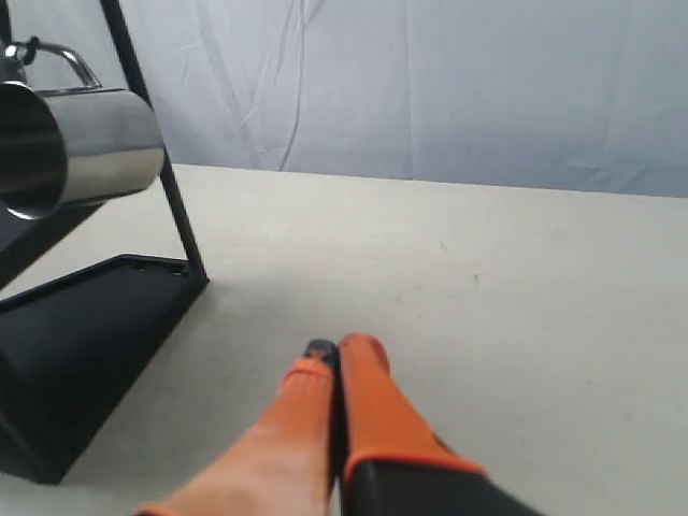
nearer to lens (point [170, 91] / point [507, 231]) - point [507, 231]
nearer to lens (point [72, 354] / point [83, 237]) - point [72, 354]
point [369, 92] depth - 75 centimetres
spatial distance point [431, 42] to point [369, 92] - 11 centimetres
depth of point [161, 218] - 71 centimetres
